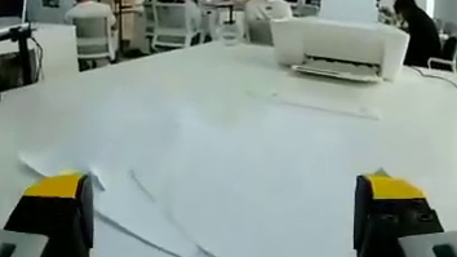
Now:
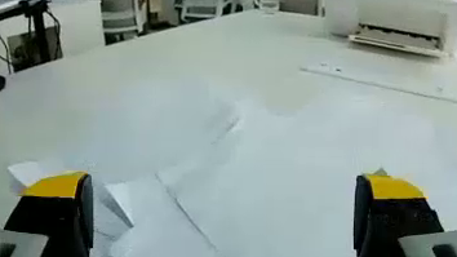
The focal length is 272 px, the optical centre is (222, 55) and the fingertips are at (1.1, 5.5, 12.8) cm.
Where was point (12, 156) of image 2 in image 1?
[10, 163]
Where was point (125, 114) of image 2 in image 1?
[102, 127]
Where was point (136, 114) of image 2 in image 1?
[110, 127]
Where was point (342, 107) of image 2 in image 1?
[286, 128]
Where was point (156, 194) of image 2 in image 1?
[136, 197]
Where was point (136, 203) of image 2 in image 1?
[118, 207]
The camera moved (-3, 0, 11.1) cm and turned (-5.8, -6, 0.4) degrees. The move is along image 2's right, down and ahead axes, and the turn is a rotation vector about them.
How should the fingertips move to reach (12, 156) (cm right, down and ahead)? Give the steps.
Match in image 1: (10, 163)
Lens distortion: too large to triangulate
Depth ≈ 20.8 cm
Right of the camera ≈ -22.2 cm
Down from the camera ≈ 10.7 cm
From the fingertips = (right, down, depth) - fingertips = (-22.2, 10.7, 20.8) - (1.1, 5.5, 12.8) = (-23.3, 5.2, 8.0) cm
Between the fingers? no
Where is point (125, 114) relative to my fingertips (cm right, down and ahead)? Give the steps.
Match in image 1: (102, 127)
Lens distortion: too large to triangulate
Depth ≈ 31.5 cm
Right of the camera ≈ -12.0 cm
Down from the camera ≈ 7.3 cm
From the fingertips = (right, down, depth) - fingertips = (-12.0, 7.3, 31.5) - (1.1, 5.5, 12.8) = (-13.1, 1.8, 18.7) cm
Between the fingers? no
